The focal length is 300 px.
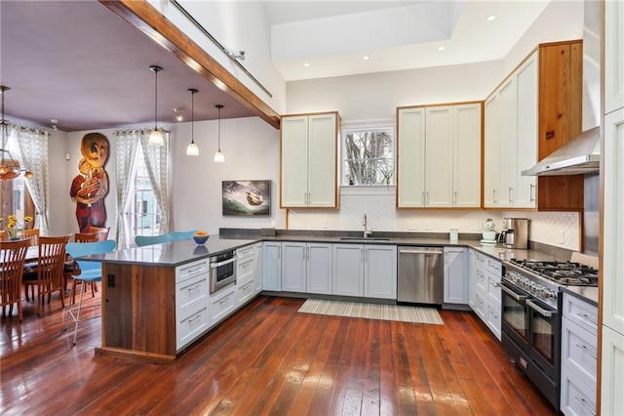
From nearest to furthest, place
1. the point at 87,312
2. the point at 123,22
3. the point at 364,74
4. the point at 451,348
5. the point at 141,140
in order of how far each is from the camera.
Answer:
the point at 123,22, the point at 451,348, the point at 87,312, the point at 364,74, the point at 141,140

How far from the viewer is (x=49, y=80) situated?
11.8ft

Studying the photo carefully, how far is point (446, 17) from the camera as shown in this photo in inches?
148

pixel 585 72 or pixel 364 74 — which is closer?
pixel 585 72

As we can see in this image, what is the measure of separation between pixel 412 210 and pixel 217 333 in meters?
3.25

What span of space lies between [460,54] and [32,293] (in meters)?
7.10

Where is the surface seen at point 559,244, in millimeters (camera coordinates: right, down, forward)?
(2556, 378, 3055)

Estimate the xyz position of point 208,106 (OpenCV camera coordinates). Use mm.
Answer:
(-1623, -1577, 4617)

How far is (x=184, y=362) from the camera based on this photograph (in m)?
2.65

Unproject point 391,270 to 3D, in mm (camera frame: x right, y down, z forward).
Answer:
(1110, 878, 4125)

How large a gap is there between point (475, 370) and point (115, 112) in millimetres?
6029

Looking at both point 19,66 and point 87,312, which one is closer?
point 19,66

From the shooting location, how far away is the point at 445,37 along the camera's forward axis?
379cm

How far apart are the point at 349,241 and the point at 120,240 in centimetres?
451

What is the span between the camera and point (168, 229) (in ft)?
18.0

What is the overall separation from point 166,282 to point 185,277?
0.56ft

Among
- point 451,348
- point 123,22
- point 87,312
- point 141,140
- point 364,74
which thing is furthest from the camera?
point 141,140

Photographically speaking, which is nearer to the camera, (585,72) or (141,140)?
(585,72)

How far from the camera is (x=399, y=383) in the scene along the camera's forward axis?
236 centimetres

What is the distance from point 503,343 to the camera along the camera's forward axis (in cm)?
274

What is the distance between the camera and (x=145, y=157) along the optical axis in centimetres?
559

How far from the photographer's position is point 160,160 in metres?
5.54

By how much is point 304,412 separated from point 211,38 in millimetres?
3391
